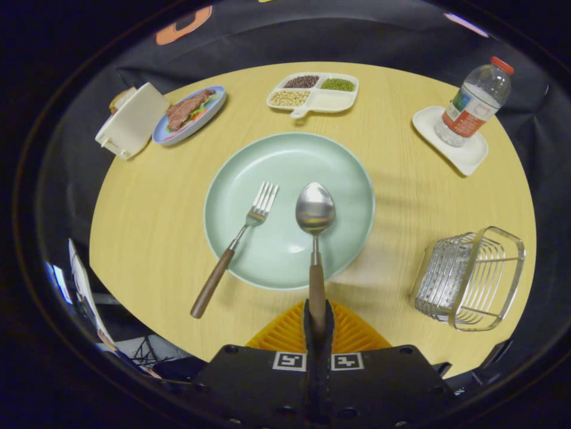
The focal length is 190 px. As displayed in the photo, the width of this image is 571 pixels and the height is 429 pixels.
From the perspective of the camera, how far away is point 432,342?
0.13 m

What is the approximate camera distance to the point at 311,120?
273 mm

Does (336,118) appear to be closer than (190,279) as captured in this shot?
No

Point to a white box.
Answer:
(131,123)

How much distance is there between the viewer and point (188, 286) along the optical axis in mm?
224

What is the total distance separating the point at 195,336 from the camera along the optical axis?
200mm

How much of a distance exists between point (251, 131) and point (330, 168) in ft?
0.53

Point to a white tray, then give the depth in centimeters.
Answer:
[462, 156], 18.9 centimeters

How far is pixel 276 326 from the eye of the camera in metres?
0.10

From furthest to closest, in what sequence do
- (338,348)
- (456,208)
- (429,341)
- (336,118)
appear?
(336,118) → (456,208) → (429,341) → (338,348)

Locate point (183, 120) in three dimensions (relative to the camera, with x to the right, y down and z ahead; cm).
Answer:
(-23.4, -22.5, 31.9)

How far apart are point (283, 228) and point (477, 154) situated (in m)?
0.35

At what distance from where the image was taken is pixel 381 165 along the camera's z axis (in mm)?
222

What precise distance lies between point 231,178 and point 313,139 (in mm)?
121

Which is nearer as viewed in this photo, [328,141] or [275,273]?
[275,273]

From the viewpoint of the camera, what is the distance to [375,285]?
177 mm

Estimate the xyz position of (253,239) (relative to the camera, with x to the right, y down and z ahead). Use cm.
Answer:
(-3.9, 3.3, 22.2)

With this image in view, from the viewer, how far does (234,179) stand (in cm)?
25.0

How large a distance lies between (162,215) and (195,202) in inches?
3.13
